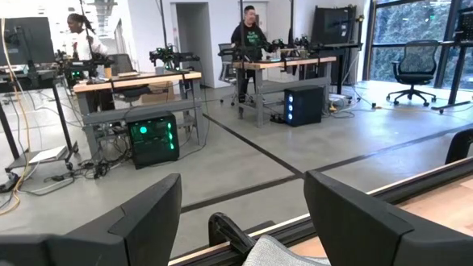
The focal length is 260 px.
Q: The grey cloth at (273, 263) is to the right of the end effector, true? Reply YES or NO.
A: YES
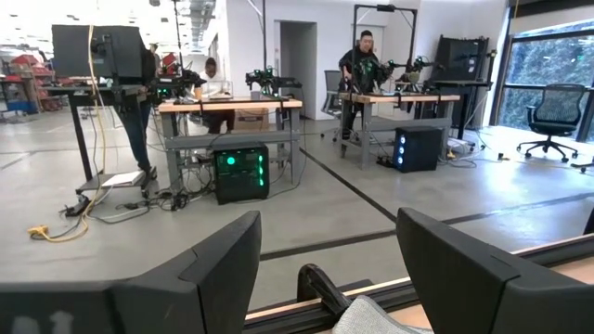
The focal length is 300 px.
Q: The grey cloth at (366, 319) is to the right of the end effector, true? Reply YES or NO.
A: YES
